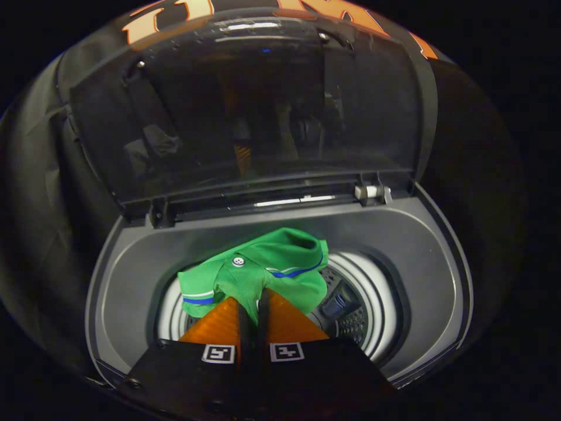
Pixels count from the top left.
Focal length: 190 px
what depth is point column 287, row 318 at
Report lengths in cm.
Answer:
Point column 287, row 318 sits about 9 centimeters away.
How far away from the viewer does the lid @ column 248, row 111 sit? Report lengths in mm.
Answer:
Roughly 143 millimeters.
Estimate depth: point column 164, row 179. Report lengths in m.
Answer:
It's about 0.17 meters away.
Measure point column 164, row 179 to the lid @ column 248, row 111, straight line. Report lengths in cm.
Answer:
About 12 centimeters, straight-line.
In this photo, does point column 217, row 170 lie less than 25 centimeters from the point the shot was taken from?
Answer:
Yes
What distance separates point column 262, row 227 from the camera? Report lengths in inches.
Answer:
7 inches from the camera.
